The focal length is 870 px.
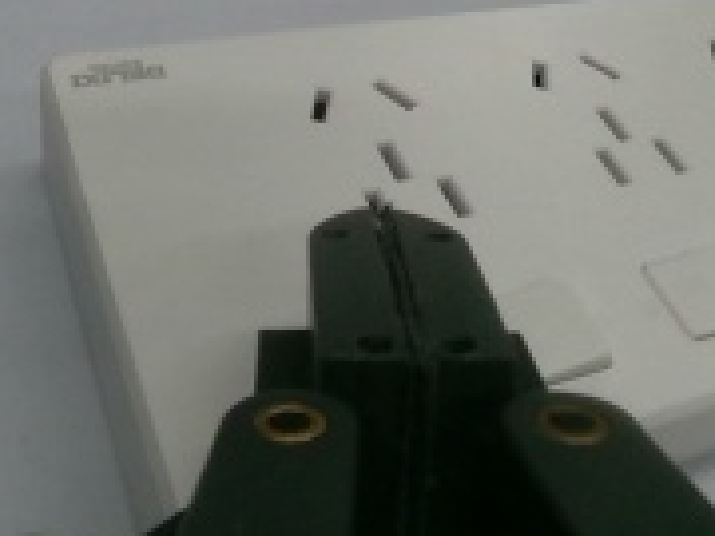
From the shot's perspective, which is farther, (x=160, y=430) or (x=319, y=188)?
(x=319, y=188)

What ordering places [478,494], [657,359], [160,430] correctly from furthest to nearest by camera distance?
1. [657,359]
2. [160,430]
3. [478,494]

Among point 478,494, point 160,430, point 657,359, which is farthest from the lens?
point 657,359

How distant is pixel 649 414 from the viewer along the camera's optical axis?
121 millimetres

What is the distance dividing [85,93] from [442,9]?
0.347 ft

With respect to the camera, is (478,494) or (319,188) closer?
(478,494)

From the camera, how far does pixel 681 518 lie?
2.49 inches

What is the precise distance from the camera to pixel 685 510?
0.064m

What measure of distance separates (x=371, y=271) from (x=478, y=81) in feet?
0.243

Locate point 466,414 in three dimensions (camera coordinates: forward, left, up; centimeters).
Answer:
(8.0, -1.0, -1.3)

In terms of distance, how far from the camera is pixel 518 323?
123 millimetres

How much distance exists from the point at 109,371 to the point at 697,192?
0.329 ft

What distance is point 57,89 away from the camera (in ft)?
0.430

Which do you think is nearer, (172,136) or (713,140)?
(172,136)

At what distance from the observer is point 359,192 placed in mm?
132

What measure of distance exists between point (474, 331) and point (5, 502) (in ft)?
0.237

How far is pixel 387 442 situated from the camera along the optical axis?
8.0 cm

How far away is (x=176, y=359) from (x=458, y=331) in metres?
0.042

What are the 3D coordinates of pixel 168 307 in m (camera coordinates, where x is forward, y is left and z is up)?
(0.113, 0.025, -0.005)

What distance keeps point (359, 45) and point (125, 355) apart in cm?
7.4

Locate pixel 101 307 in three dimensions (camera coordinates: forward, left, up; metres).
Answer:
(0.114, 0.035, -0.005)

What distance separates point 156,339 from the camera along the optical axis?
0.109 meters

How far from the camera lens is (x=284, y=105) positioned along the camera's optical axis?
0.461ft
